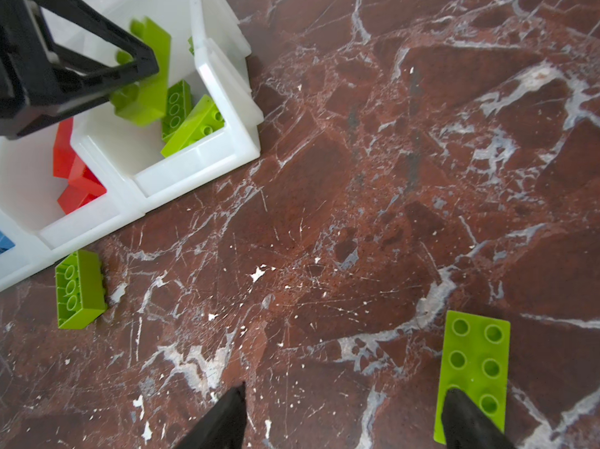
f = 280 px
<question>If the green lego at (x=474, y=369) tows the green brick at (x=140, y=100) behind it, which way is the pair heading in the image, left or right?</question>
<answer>Right</answer>
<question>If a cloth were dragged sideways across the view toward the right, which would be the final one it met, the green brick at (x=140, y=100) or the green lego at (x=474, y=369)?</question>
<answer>The green lego</answer>
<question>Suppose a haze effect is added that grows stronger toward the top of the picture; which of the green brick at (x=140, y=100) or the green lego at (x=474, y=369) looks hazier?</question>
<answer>The green brick</answer>
